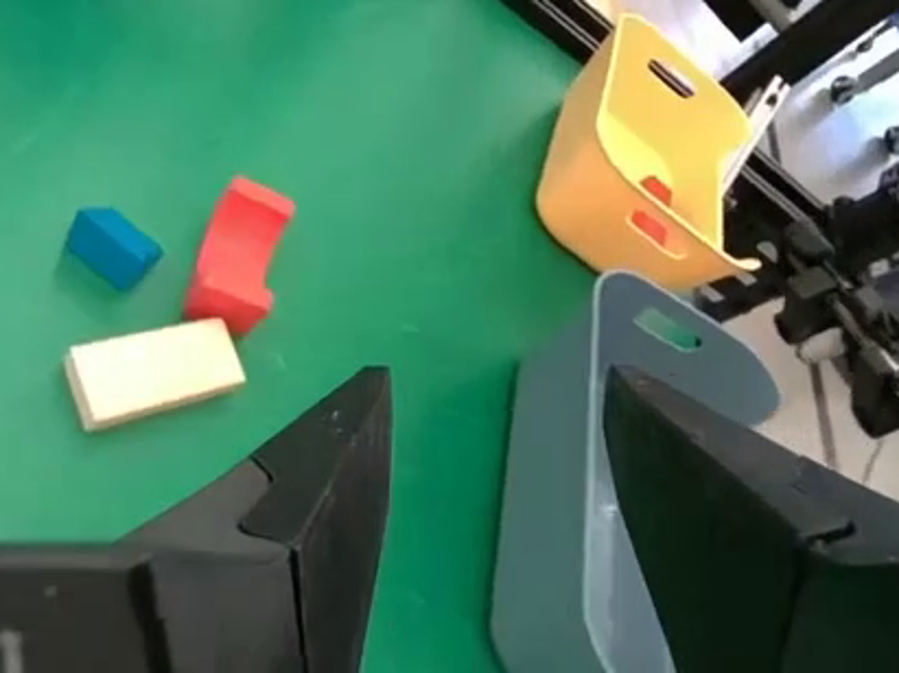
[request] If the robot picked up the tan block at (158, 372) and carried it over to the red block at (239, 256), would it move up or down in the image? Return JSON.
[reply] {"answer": "up"}
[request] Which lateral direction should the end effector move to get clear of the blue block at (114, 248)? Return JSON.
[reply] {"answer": "right"}
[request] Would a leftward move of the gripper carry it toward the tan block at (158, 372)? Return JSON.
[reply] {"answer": true}
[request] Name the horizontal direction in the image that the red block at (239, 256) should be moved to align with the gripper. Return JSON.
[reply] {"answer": "right"}
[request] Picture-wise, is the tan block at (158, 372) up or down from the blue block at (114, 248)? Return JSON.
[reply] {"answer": "down"}
